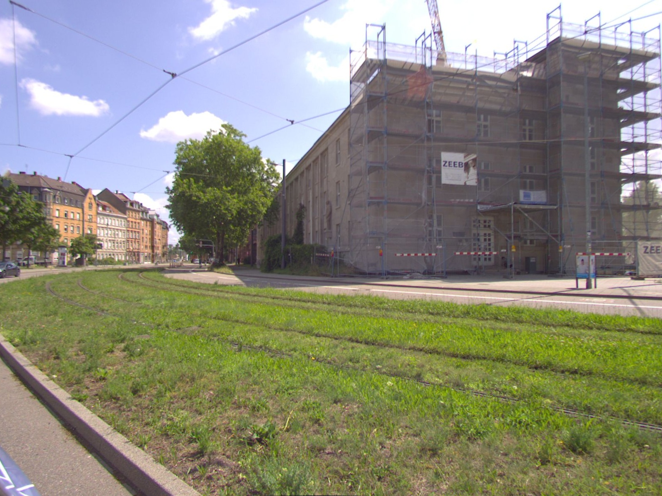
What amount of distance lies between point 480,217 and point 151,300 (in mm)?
21329

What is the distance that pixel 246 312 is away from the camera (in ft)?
34.1

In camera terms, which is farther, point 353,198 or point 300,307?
point 353,198

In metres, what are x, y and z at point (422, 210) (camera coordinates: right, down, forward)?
(5.65, -2.25, 25.66)

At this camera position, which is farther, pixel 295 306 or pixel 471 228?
pixel 471 228

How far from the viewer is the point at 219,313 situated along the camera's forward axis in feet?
33.2

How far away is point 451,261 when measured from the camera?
2675cm

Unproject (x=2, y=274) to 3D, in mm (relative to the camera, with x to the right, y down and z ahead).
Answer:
(-28367, 2220, 34799)

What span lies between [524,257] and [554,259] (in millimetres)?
1947

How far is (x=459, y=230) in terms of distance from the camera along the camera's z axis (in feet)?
88.8

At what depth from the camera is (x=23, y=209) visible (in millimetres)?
52607

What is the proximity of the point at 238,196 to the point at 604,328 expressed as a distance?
4491cm

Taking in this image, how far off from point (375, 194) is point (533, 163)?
1155 cm

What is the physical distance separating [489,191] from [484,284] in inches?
400

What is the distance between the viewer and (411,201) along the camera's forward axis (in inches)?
962

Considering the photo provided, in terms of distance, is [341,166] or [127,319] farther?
[341,166]

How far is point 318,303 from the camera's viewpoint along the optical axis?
521 inches

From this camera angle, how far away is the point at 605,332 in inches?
299

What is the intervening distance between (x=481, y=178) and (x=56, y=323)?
78.6ft

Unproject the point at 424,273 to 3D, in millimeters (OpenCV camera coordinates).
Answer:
(5516, 1458, 24526)

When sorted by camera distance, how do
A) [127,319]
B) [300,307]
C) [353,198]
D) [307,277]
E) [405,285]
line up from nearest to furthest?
[127,319] → [300,307] → [405,285] → [353,198] → [307,277]

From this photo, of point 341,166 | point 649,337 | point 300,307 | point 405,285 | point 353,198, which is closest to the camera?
point 649,337

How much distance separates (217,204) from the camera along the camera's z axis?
1702 inches
